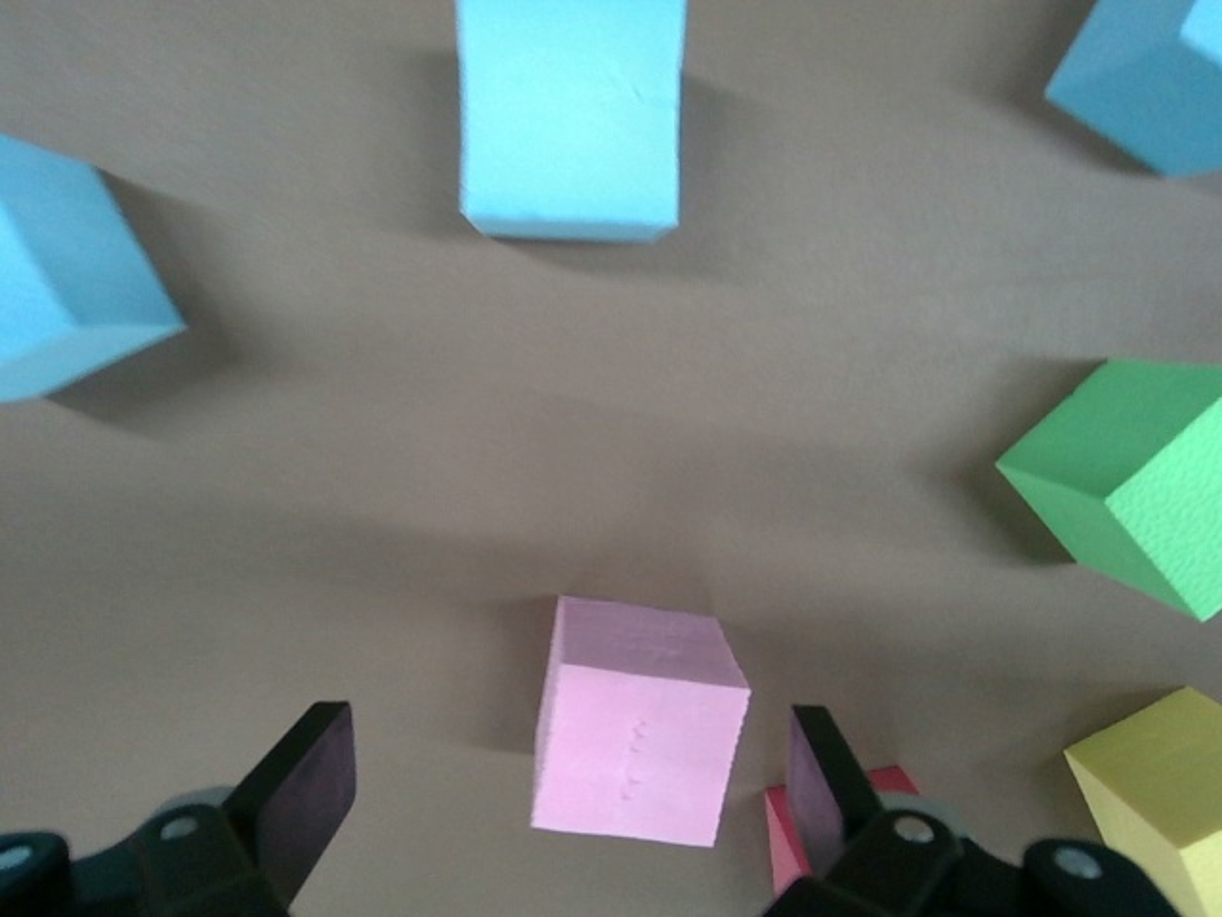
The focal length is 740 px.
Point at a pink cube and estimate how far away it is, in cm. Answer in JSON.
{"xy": [636, 721], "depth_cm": 23.1}
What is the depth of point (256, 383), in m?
0.262
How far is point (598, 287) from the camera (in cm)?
26.4
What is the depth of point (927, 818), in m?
0.107
